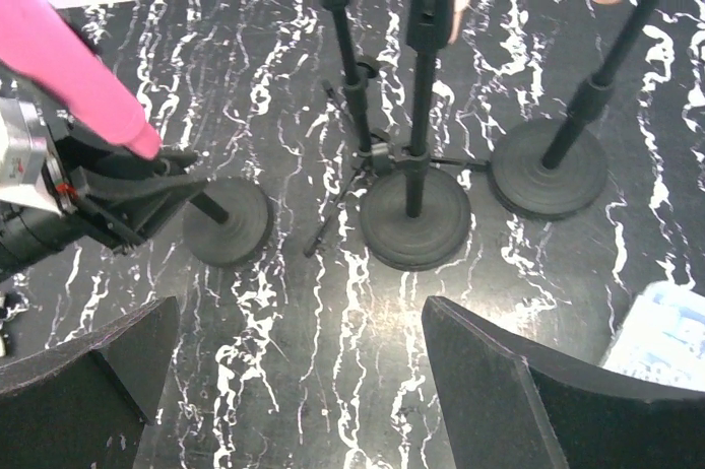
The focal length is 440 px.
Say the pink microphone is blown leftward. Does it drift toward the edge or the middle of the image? The edge.
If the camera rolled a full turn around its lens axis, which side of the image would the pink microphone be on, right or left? Left.
